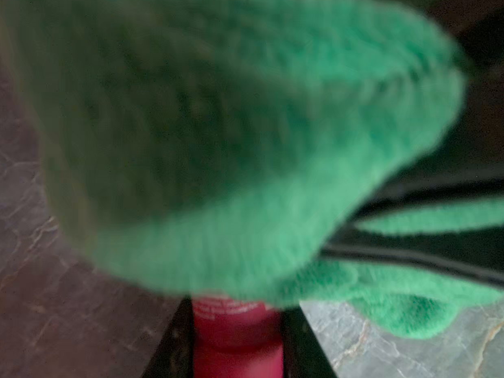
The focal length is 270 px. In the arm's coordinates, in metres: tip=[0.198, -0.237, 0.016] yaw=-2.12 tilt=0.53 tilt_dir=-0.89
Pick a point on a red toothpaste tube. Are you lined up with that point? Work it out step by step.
Red toothpaste tube: pixel (236, 357)
Where the gripper would land: (238, 306)
Error right in the picture ≈ -0.005 m
Error up in the picture ≈ -0.001 m
Picture right, in the arm's axes = (cos(yaw), sin(yaw)) = (cos(-2.12), sin(-2.12)) = (-0.522, -0.853)
Picture up, in the arm's axes = (-sin(yaw), cos(yaw)) = (0.853, -0.522)
Move = error right × picture right + error up × picture up = -0.005 × (-0.522, -0.853) + (-0.001) × (0.853, -0.522) = (0.002, 0.005) m
Goal = tip + move = (0.198, -0.237) + (0.002, 0.005) = (0.200, -0.232) m
Length of the move = √(0.002² + 0.005²) = 0.005 m
Lined up (within 0.02 m)? 0.005 < 0.02, so yes
